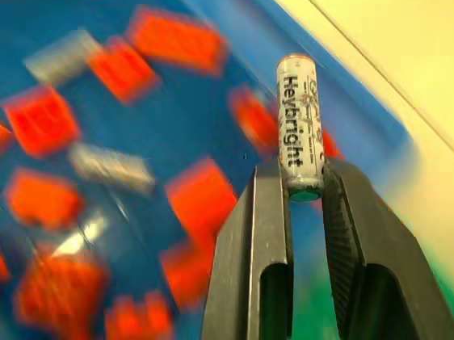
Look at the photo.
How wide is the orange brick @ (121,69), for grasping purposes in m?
0.030 m.
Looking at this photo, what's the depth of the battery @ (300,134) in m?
0.100 m.
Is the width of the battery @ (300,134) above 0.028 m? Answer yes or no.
No.
